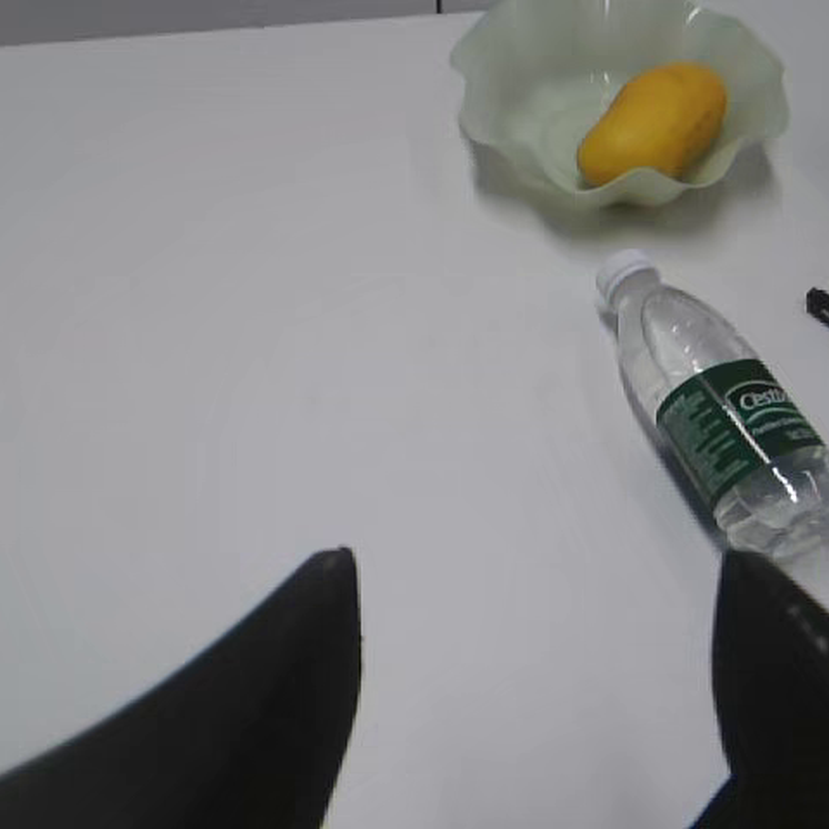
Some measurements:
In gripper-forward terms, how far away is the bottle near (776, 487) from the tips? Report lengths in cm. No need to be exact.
Approx. 22 centimeters
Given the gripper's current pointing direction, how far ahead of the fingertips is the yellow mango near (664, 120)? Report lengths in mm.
Approx. 427 millimeters
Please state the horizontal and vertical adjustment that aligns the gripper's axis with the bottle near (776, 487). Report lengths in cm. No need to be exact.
10 centimeters right; 9 centimeters down
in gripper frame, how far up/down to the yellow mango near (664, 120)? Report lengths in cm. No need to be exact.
4 centimeters up
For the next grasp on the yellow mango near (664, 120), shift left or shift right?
Right
